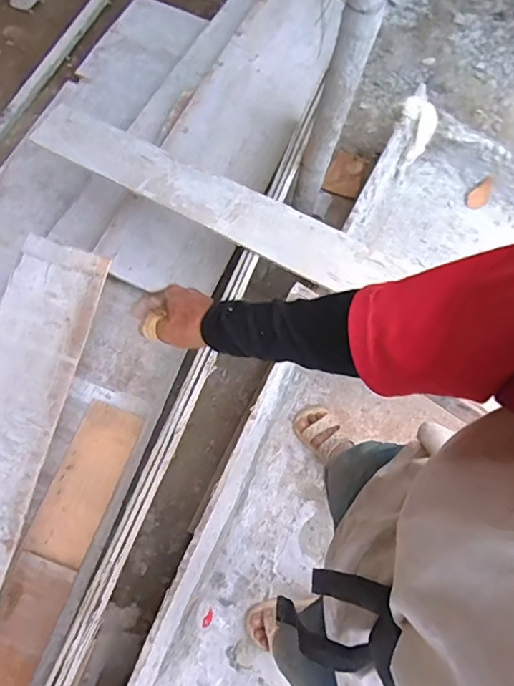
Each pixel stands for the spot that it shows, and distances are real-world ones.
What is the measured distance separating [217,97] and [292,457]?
1296 mm

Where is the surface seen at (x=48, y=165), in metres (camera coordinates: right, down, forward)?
(-0.754, -0.640, 1.751)

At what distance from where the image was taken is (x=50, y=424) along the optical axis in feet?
3.38

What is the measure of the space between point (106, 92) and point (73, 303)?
4.214ft

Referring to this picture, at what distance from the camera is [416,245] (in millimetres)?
1641

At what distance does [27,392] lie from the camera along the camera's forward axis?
103.8 centimetres

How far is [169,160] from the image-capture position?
1308mm

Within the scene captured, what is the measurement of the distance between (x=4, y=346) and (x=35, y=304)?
0.11 meters

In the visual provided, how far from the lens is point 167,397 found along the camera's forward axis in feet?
4.60

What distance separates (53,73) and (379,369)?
207.1 cm

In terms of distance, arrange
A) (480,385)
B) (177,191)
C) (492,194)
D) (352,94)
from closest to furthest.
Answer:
(480,385) → (352,94) → (177,191) → (492,194)

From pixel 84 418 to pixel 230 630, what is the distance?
68.5cm

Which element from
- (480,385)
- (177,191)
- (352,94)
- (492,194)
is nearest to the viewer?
(480,385)

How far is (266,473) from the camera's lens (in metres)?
1.38

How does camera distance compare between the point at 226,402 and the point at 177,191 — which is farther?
the point at 226,402

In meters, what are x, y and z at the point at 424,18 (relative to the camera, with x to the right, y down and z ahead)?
(0.738, -1.424, 2.129)

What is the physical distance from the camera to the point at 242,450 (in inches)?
43.18

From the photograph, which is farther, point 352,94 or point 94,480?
point 94,480

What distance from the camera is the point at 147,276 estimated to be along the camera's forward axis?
58.14 inches

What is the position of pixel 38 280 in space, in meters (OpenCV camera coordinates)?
(-0.474, -0.136, 1.051)

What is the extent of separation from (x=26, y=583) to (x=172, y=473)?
0.45 meters

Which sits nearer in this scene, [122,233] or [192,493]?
[192,493]

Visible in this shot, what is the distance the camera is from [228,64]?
180.8 centimetres
